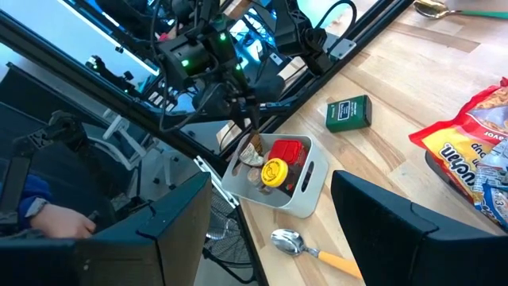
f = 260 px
jaws-to-orange handle translation ... right by 125mm / down by 253mm / forward by 199mm
left or right from the jaws to the light grey plastic bin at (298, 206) ... right
left or right from the jaws to the spoon at (286, 238) ... right
gripper-frame up/down to the light grey plastic bin ... down by 202mm
jaw tips to the spoon at (286, 238) forward along the gripper's axis ... 265mm
gripper advance to level with the light grey plastic bin ... 277mm
